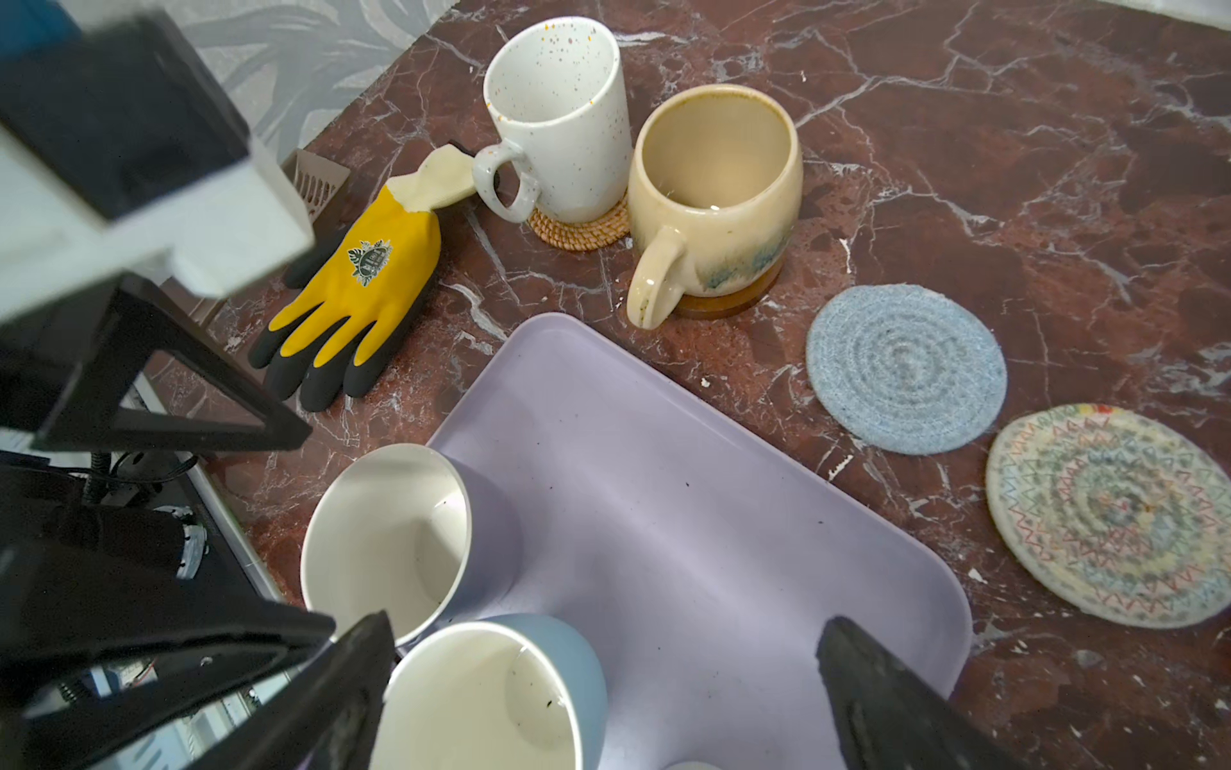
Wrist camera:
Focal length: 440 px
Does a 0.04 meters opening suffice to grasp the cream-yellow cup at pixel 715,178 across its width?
No
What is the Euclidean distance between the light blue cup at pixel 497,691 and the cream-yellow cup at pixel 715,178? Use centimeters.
approx 31.8 centimeters
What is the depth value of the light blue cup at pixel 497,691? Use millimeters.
Approximately 240 millimeters.
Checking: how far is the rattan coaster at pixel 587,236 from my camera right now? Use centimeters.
Maybe 34.7 centimeters.
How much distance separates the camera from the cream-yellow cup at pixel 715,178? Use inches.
Its depth is about 11.2 inches.
